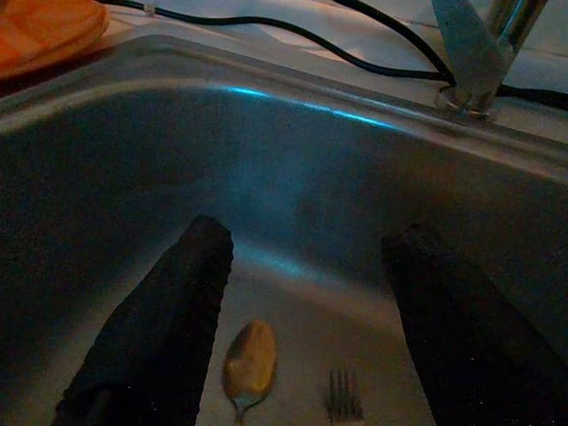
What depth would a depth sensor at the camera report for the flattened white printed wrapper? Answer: No flattened white printed wrapper in view, so I can't say.
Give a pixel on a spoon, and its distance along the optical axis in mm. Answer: (249, 368), 274 mm
